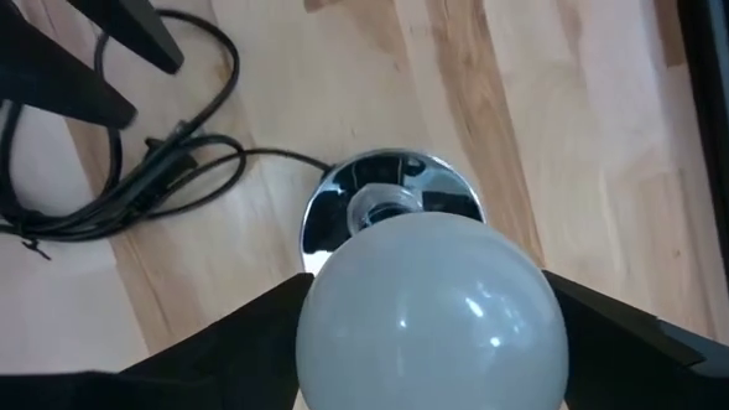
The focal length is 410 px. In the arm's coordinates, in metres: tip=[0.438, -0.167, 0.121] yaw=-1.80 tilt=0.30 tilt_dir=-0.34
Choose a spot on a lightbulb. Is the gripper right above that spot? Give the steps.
Lightbulb: at (432, 325)
Going straight down, the gripper lands at: (433, 289)
Gap right in the image ≈ -0.005 m
Gap up in the image ≈ 0.002 m
Image right, in the arm's axes = (cos(yaw), sin(yaw)) = (cos(-1.80), sin(-1.80)) = (-0.227, -0.974)
Image up, in the arm's axes = (-sin(yaw), cos(yaw)) = (0.974, -0.227)
Move = gap right · image right + gap up · image up = -0.005 · (-0.227, -0.974) + 0.002 · (0.974, -0.227) = (0.003, 0.004) m
Goal = tip + move = (0.438, -0.167) + (0.003, 0.004) = (0.441, -0.163) m
Length of the move = √(0.003² + 0.004²) = 0.005 m
Lined up (within 0.02 m)? 0.005 < 0.02, so yes
